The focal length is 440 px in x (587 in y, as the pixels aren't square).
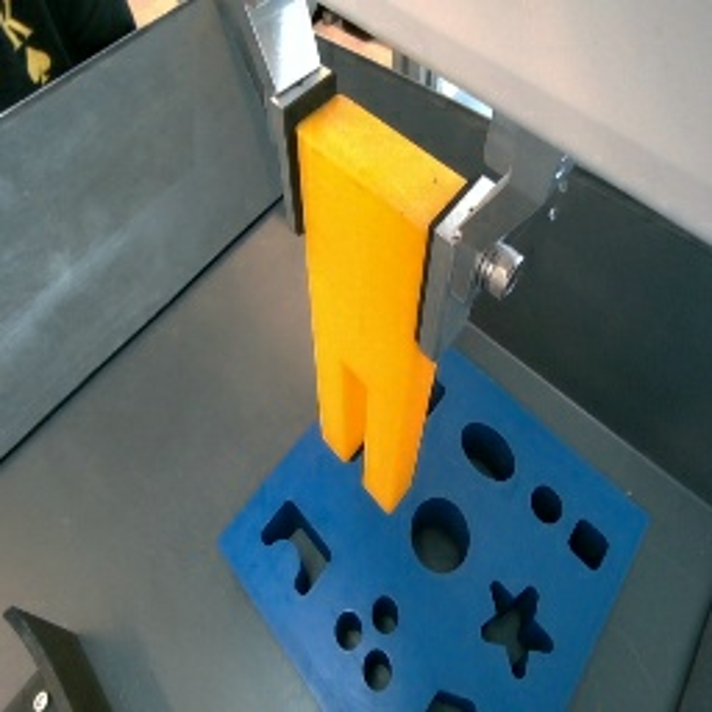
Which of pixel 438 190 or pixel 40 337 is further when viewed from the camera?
pixel 40 337

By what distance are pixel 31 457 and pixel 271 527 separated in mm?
272

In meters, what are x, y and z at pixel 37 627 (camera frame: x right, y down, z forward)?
(-0.220, 0.144, 0.305)

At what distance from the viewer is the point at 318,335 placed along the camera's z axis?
0.601 feet

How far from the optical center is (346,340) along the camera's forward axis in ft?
0.554

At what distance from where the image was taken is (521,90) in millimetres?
72

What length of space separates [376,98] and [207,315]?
0.258 meters

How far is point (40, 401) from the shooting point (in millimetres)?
444

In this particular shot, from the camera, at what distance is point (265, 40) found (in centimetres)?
11.8

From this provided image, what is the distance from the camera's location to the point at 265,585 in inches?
12.24

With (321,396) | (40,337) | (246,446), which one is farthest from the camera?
(40,337)

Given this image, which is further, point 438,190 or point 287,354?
point 287,354

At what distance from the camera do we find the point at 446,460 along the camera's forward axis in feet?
1.127

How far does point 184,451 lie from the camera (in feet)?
1.376

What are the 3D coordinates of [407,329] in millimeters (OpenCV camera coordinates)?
(19, -6, 136)

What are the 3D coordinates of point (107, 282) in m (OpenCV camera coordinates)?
(-0.265, -0.061, 0.474)

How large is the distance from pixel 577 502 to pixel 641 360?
4.43 inches

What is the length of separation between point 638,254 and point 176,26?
20.69 inches

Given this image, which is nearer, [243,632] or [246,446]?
[243,632]

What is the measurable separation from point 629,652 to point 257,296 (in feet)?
1.390

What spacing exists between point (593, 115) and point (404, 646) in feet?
0.922

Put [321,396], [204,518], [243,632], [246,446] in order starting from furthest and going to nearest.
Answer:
[246,446]
[204,518]
[243,632]
[321,396]

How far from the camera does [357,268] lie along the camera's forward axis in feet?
0.456
